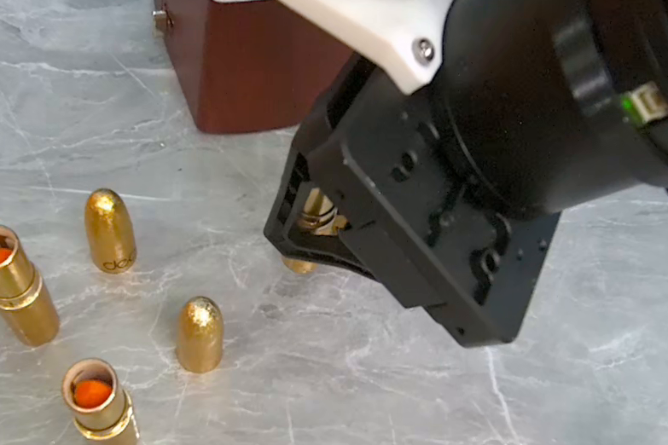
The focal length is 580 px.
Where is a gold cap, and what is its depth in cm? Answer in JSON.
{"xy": [113, 245], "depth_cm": 23.8}
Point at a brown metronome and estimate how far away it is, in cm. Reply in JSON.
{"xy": [254, 60], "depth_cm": 26.1}
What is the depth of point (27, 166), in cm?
27.1
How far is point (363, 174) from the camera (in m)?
0.127
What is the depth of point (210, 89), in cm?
27.0
